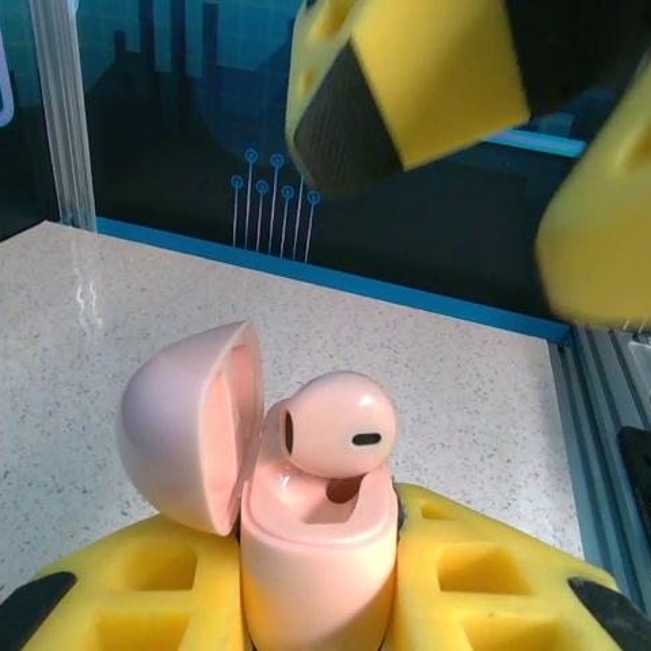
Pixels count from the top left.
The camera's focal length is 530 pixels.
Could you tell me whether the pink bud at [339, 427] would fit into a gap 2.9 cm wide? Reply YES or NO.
YES.
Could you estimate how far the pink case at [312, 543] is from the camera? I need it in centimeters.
6.4 cm.
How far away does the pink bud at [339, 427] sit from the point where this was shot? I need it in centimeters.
7.2 cm.
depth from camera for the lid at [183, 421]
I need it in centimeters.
6.8 cm.
